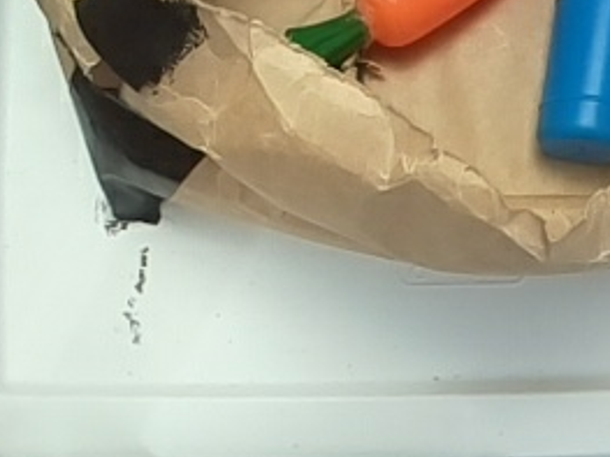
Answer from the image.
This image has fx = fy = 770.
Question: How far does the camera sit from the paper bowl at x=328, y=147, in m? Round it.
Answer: 0.17 metres

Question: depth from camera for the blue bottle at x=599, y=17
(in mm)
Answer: 258 millimetres

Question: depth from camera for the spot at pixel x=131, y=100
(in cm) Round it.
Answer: 20 centimetres

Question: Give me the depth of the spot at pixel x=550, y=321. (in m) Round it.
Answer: 0.28 metres

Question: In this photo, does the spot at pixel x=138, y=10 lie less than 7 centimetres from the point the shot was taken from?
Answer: no

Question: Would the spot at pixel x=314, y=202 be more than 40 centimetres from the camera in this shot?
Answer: no

